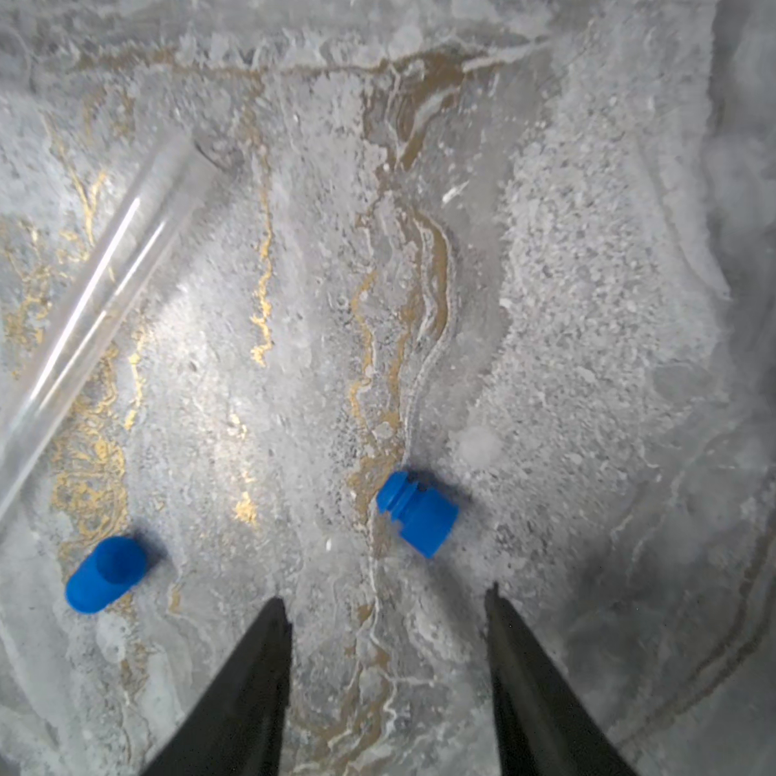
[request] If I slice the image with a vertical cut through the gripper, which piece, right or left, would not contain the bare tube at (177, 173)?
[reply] right
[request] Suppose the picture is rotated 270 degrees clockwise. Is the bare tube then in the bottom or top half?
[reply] bottom
